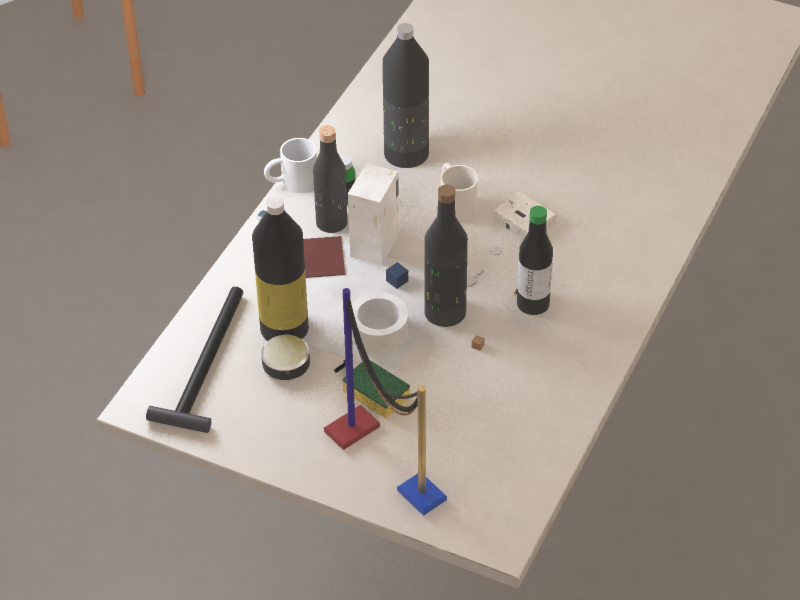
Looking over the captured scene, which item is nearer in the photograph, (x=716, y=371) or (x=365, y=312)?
(x=365, y=312)

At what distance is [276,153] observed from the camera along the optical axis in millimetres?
5031

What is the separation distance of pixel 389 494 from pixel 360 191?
1.938ft

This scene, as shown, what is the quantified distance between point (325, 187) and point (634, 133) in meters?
0.67

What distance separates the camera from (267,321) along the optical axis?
351.4 centimetres

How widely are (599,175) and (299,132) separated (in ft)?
4.62

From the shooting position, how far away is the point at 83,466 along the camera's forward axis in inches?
170.63

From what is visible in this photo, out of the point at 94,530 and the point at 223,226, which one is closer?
the point at 94,530

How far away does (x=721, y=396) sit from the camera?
4456mm

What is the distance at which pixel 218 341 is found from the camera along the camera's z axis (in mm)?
3528

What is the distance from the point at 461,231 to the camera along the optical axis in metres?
3.44

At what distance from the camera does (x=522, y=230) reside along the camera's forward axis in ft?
12.19

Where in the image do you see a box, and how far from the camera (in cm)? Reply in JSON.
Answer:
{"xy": [519, 214], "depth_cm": 373.7}

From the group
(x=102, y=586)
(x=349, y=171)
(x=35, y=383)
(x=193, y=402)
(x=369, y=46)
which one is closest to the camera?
(x=193, y=402)

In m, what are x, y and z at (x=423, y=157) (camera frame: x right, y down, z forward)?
(0.046, -0.278, 3.868)

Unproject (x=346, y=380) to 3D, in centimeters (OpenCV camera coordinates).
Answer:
(-8.9, 13.4, 331.3)

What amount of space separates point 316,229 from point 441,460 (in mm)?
607

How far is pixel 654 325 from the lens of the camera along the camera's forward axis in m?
3.59
